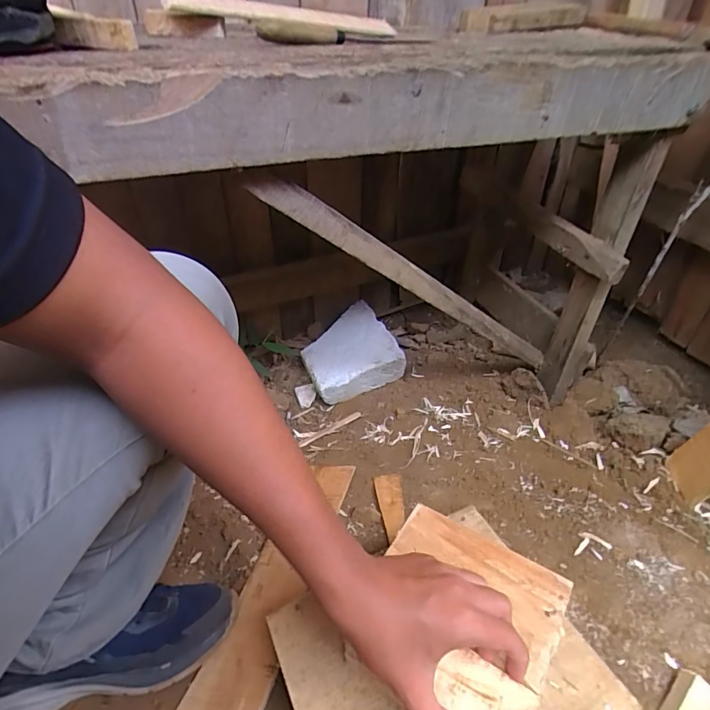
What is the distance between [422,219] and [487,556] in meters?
0.785

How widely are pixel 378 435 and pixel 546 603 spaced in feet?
1.517

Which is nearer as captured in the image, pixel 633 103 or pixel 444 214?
pixel 633 103

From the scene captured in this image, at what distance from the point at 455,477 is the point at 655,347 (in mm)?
673

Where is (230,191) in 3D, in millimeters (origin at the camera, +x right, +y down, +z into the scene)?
(-214, -281, 746)

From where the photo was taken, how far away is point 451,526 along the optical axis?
434 millimetres

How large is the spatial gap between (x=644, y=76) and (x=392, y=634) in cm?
62.1

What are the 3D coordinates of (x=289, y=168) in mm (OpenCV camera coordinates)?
(-65, -187, 433)

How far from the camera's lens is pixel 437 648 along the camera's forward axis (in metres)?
0.304

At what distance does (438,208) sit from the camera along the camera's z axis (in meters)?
0.972

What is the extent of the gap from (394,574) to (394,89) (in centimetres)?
42.5

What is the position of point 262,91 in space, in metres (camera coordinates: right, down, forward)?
(-0.080, -0.228, 0.375)

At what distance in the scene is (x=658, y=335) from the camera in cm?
102.3

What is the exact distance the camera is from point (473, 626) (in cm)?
30.5

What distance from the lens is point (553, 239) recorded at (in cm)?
76.2

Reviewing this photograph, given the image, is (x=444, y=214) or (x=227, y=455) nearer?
(x=227, y=455)

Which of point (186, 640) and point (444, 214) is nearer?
point (186, 640)

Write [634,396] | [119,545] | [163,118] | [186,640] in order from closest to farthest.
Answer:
[163,118] < [119,545] < [186,640] < [634,396]

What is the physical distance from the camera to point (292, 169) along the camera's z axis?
0.436 meters

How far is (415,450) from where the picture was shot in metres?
0.766

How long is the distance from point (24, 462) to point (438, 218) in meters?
0.904

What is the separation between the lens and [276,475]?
0.289m

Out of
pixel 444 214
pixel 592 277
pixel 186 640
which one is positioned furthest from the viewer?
pixel 444 214
